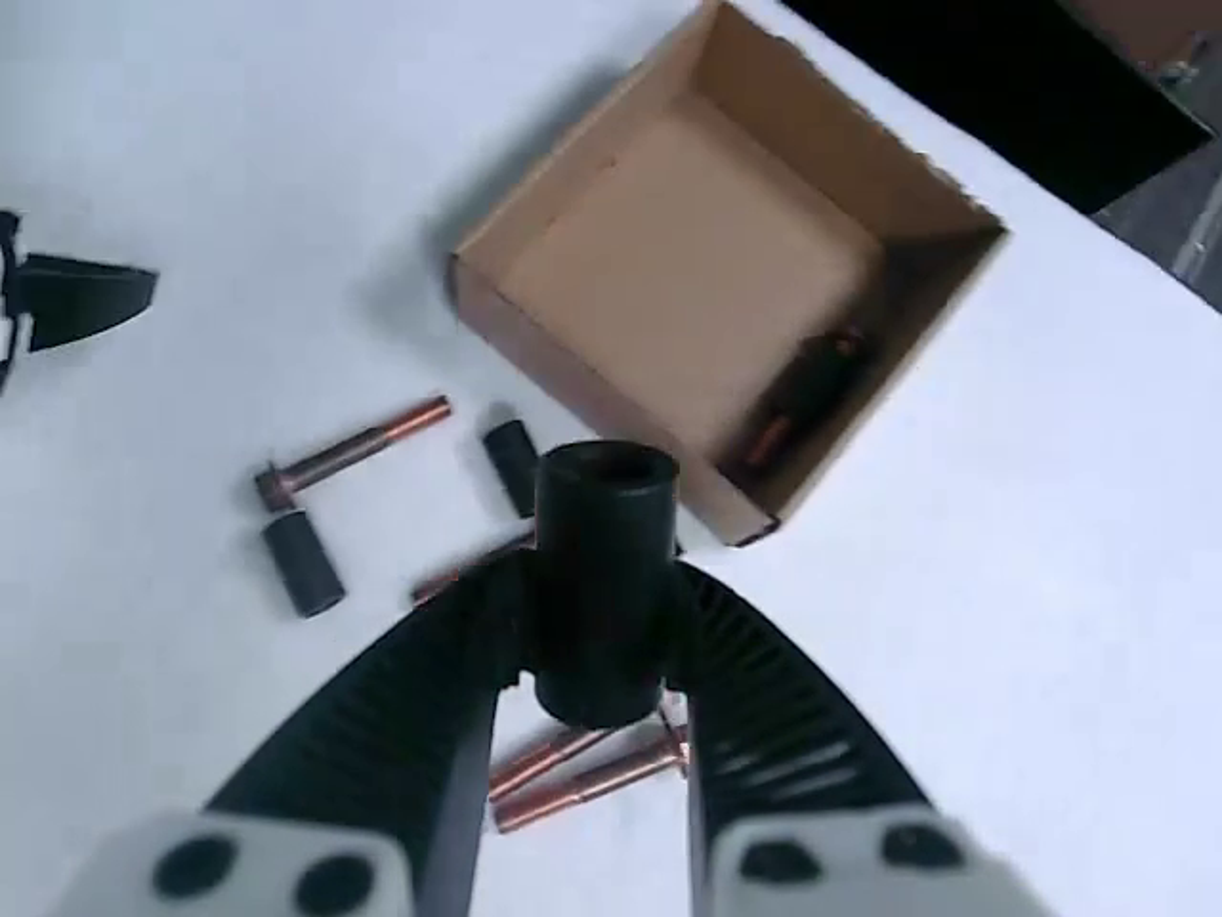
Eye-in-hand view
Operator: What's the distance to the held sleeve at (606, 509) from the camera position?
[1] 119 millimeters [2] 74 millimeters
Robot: [1] 119 millimeters
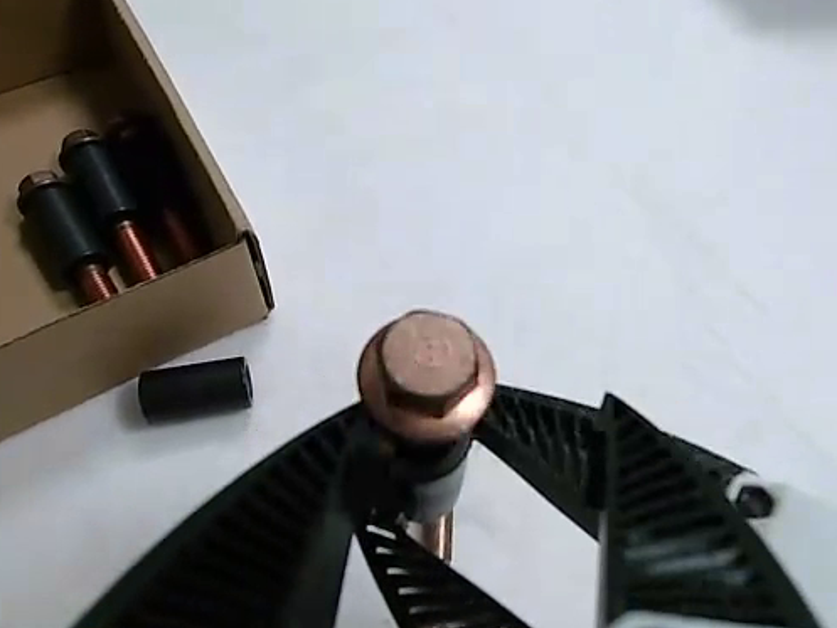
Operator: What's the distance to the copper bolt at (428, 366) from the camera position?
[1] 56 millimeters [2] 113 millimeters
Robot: [2] 113 millimeters
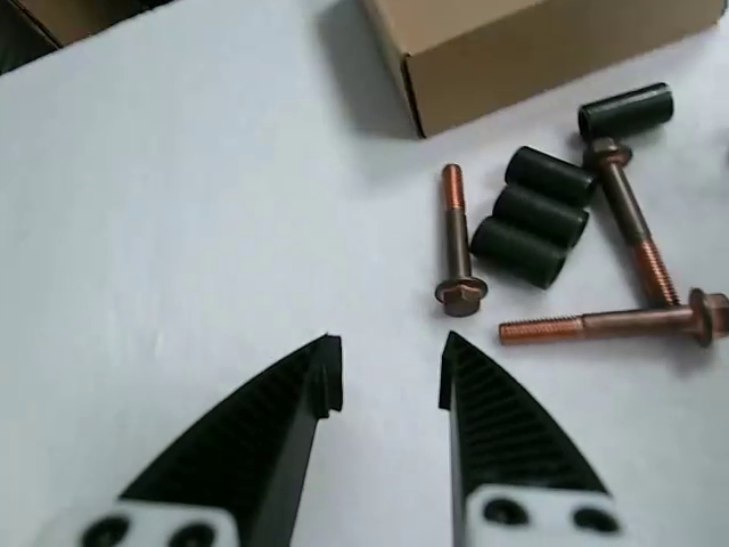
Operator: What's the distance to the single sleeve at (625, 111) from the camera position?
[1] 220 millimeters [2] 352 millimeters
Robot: [1] 220 millimeters
